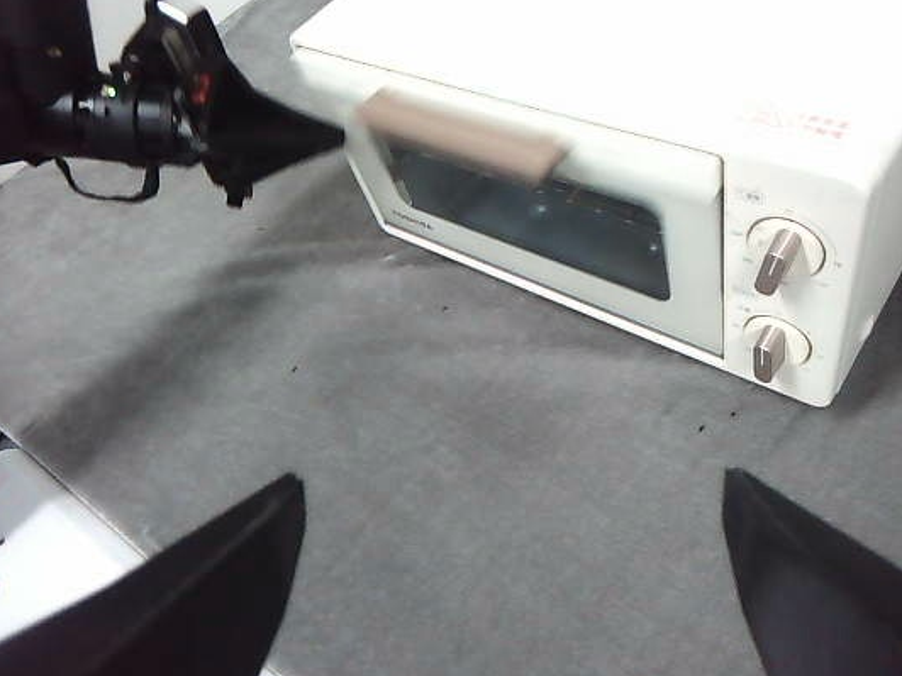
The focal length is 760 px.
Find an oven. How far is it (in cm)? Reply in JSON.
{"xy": [667, 26], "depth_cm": 40.7}
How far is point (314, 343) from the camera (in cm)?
59.2
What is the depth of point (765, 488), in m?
0.113
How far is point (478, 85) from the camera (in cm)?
41.3
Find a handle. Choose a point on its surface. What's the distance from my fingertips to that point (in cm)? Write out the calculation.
Where the fingertips would meet: pixel (518, 496), depth ≈ 12.3 cm
Handle: pixel (460, 136), depth ≈ 41.6 cm
Ahead = object depth − fingertip depth = 41.6 − 12.3 = 29.3 cm
Right of the fingertips ≈ -2.9 cm
Down from the fingertips ≈ -12.6 cm
Straight-line distance = √(ahead² + right² + down²) = √(29.3² + (-2.9)² + (-12.6)²) = 32.0 cm
